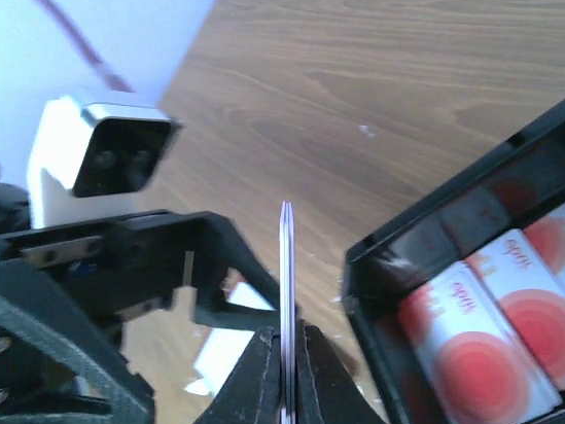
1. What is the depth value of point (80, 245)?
18.6 centimetres
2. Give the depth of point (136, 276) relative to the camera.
21.0 centimetres
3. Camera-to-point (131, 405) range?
12.6 centimetres
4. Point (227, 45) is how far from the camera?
59.9 centimetres
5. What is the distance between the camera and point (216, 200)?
47.9 centimetres
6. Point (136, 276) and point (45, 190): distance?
6.1 centimetres
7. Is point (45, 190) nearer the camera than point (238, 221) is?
Yes
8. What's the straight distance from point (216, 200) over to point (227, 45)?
26.3 centimetres
